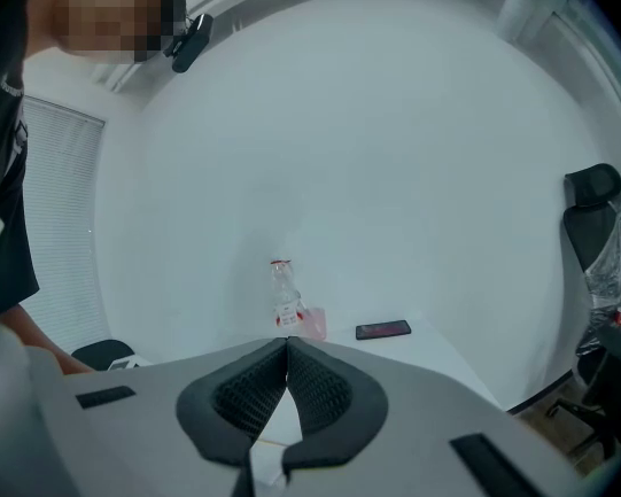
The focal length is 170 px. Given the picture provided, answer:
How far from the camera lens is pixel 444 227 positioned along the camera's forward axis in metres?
0.487

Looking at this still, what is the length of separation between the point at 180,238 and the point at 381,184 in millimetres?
879

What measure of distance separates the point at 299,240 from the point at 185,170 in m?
0.701

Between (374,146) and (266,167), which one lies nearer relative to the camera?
(374,146)

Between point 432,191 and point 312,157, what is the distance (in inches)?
16.07

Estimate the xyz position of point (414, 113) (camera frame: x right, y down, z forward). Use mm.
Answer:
(382, -476, 487)

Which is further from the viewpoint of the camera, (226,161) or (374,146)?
(226,161)

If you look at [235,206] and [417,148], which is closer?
[417,148]

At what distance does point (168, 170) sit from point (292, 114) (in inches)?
29.11

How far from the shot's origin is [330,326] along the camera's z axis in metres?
0.567

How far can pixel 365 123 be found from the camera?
52.6 cm

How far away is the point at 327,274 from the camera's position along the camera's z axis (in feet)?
1.862

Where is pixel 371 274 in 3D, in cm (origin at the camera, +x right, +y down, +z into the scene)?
(19.4, 8.3, 54.0)

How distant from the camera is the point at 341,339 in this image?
1.682 feet

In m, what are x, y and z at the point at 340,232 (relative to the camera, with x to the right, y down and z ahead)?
(0.096, -0.052, 0.556)

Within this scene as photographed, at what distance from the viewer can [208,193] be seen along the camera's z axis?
0.665m

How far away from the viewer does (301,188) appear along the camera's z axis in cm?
58.0

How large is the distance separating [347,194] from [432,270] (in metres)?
0.362

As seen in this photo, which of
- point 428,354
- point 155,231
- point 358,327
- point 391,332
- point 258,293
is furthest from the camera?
point 155,231

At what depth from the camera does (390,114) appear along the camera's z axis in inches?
19.92

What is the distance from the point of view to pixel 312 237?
57.5 centimetres

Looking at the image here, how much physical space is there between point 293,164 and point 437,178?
1.603 feet

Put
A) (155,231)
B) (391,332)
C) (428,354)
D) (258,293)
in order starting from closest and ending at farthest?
(428,354) < (391,332) < (258,293) < (155,231)
